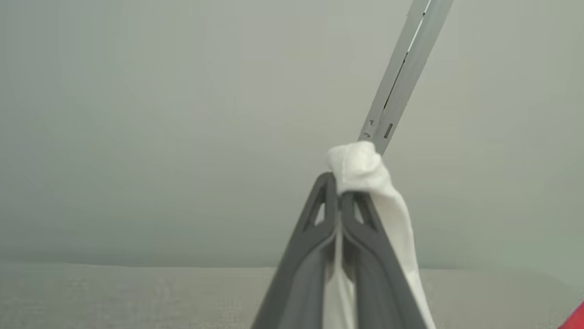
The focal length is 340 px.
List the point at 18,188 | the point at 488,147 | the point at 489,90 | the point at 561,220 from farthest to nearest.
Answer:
1. the point at 561,220
2. the point at 488,147
3. the point at 489,90
4. the point at 18,188

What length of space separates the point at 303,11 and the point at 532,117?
61.8 centimetres

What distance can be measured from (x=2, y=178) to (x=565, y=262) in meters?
1.620

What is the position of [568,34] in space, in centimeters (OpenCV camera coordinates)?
(60.6, -28.7, 65.4)

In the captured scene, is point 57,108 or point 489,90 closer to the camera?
point 57,108

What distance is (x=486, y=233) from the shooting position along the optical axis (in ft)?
3.042

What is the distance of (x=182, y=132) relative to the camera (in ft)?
1.945

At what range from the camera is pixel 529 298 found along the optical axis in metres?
0.532

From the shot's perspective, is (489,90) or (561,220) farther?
(561,220)

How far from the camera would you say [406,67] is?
62.4 cm

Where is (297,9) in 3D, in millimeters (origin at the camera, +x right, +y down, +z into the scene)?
(9, -249, 534)

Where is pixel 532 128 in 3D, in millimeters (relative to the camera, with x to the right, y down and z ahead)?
(599, -90, 763)

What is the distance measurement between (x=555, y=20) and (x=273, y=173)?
67.4 centimetres

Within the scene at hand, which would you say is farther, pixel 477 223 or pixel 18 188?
pixel 477 223

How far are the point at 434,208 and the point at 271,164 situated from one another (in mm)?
455

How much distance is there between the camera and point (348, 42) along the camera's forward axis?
1.895ft

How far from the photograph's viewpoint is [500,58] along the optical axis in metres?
0.652

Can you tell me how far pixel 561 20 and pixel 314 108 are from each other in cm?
56.7

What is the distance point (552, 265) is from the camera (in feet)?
3.608

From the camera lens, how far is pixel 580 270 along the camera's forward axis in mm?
1171

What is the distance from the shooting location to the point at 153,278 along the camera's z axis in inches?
14.95

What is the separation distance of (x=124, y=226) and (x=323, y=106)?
0.440m

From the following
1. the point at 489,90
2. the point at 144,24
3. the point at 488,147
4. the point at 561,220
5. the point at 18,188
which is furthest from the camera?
the point at 561,220
